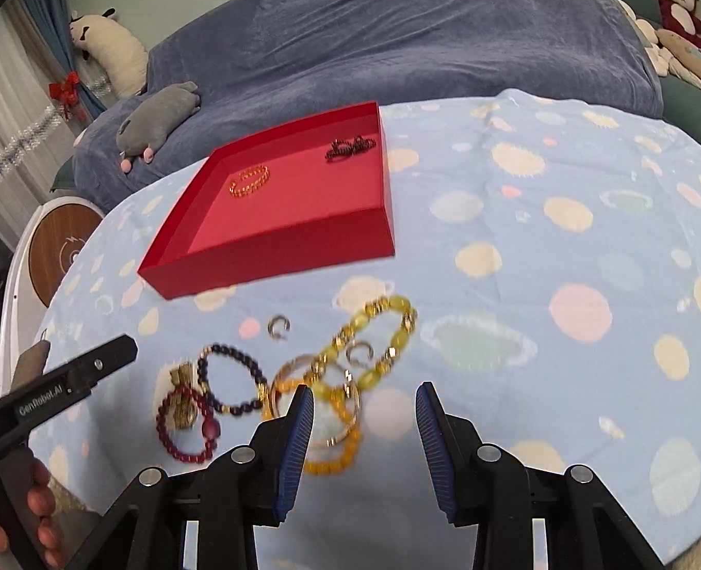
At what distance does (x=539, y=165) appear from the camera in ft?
0.904

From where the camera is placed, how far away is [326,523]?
0.451 feet

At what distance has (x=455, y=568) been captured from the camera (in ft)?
0.343

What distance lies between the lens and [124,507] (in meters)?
0.048

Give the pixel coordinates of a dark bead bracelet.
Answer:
(351,148)

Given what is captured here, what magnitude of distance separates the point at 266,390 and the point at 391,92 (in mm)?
859

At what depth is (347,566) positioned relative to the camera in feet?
0.389

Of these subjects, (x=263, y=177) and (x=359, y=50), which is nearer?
(x=263, y=177)

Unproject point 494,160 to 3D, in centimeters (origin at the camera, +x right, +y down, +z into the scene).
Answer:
(14.6, -13.2, 29.0)

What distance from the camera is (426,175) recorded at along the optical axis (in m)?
0.304

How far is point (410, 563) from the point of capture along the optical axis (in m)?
0.113

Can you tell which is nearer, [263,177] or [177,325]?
[177,325]

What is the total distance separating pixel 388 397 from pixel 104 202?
1416mm

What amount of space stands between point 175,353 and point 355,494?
0.641 ft

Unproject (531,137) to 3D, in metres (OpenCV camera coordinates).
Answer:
(0.216, -0.187, 0.316)

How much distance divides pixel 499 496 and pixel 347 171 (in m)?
0.341

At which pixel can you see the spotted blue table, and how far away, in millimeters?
(594, 257), 192 millimeters

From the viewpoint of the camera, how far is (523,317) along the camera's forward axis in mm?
182

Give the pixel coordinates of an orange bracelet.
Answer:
(334,448)

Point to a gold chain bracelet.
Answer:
(250, 180)

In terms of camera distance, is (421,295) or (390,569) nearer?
(390,569)
